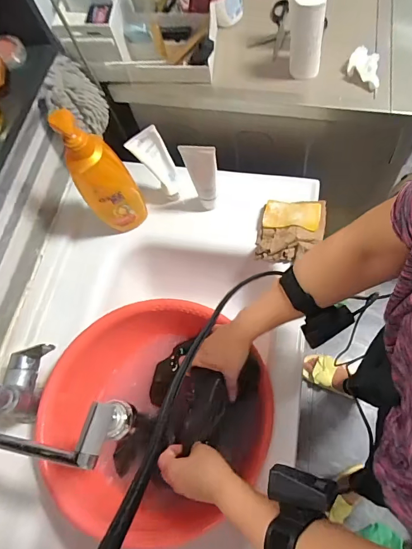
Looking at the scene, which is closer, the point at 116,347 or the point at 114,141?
the point at 116,347

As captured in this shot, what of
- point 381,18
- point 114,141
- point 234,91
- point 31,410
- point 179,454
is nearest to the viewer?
point 179,454

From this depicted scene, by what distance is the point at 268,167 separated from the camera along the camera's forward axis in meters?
0.829

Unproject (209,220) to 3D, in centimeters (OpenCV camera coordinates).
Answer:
(2.0, -10.9, 77.0)

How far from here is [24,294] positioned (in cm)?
72.4

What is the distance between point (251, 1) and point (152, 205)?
63.6 centimetres

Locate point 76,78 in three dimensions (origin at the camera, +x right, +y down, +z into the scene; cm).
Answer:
(-20.8, -33.5, 69.4)

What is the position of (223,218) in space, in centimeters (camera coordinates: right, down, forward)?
(4.7, -11.3, 76.6)

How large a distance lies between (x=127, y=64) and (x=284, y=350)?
22.76 inches

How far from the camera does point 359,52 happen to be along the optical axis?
26.26 inches

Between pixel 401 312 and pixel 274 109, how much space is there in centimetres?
49.2

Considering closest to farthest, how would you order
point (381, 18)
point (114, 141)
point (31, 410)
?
point (31, 410) → point (114, 141) → point (381, 18)

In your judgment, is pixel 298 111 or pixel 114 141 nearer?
pixel 298 111

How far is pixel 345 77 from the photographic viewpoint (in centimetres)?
68.2

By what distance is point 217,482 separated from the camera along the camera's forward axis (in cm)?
44.3

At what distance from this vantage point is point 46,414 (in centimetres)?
65.3

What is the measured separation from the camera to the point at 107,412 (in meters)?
0.459

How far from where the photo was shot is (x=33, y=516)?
64.1 centimetres

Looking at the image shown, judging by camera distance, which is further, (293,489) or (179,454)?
(179,454)

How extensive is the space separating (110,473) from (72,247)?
41.2 centimetres

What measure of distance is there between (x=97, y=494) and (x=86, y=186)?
1.587ft

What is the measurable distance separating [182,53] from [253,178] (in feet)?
0.837

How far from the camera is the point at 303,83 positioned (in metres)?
0.693
